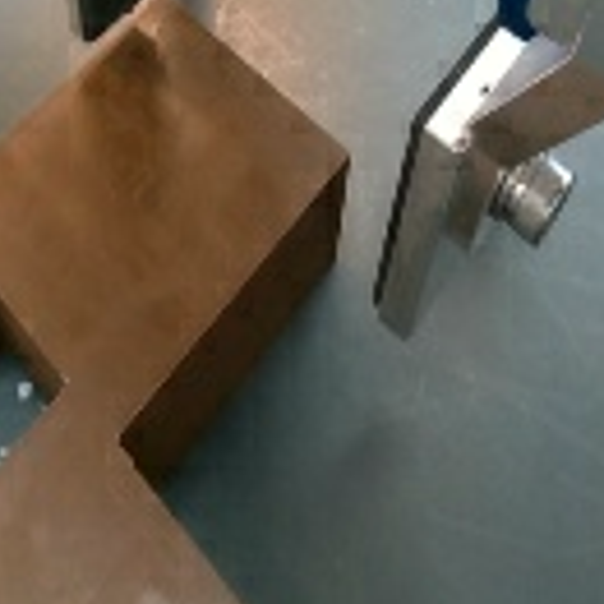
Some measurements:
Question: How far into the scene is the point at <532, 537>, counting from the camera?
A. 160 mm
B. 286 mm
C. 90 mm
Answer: A

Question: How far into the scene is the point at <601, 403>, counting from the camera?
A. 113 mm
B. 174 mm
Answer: B

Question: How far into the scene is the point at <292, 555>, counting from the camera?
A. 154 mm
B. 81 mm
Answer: A

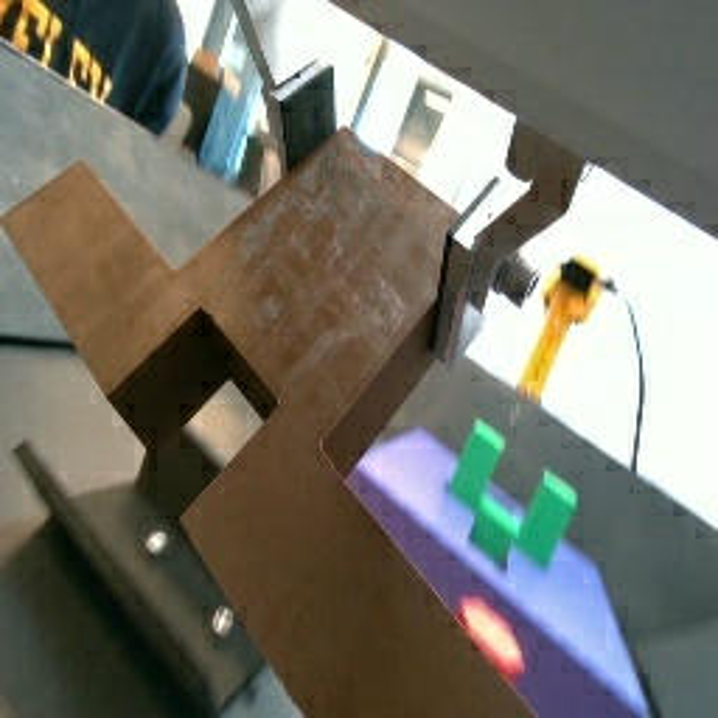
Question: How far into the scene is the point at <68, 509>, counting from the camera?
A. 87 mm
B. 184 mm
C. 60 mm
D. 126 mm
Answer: B

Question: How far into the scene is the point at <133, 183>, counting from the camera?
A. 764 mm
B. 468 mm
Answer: B

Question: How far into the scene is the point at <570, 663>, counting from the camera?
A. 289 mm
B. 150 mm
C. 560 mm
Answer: A

